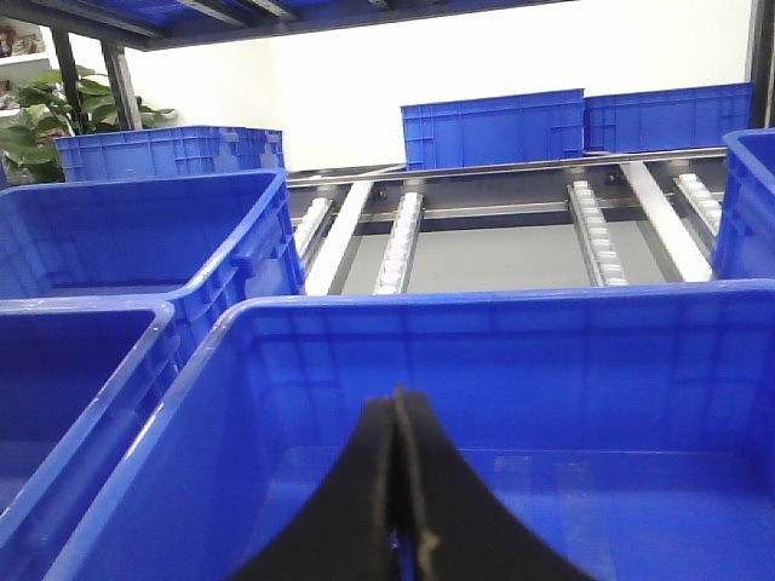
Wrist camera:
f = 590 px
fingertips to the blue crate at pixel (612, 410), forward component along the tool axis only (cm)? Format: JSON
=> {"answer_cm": 32.2}
